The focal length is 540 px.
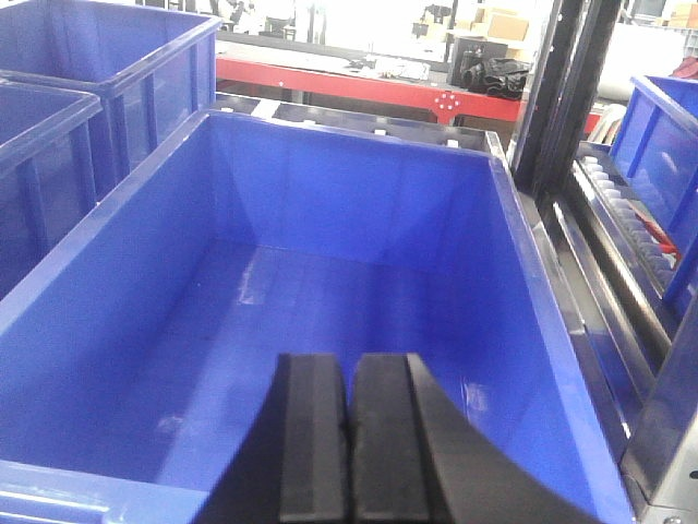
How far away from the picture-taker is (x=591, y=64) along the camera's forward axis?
855mm

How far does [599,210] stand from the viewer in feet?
2.81

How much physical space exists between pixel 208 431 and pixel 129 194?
20.7cm

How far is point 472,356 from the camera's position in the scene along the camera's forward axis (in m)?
0.52

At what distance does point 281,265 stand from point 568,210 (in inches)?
19.80

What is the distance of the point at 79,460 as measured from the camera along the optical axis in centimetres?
40.7

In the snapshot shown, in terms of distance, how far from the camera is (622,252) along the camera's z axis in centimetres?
76.7

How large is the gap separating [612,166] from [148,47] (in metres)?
0.87

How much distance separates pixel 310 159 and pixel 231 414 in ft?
0.98

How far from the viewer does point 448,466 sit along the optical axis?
7.7 cm

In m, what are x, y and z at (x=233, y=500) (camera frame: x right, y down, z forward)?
(-0.015, 0.034, 0.072)

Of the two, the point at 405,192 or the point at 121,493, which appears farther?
the point at 405,192

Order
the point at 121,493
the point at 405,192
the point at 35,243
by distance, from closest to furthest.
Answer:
the point at 121,493 → the point at 35,243 → the point at 405,192

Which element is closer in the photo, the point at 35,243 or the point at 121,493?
the point at 121,493

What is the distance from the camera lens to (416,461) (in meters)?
0.08

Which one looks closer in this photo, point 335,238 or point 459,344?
point 459,344

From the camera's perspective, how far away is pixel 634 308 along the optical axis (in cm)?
68.6

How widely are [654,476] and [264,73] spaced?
1496 millimetres

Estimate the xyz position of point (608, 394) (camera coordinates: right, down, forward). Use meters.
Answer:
(0.273, 0.158, 0.576)

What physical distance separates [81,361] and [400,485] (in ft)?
1.24

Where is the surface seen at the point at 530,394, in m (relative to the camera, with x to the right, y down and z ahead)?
(0.123, 0.102, 0.369)

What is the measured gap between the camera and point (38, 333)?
0.34m

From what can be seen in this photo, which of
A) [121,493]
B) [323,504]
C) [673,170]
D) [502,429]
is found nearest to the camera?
[323,504]
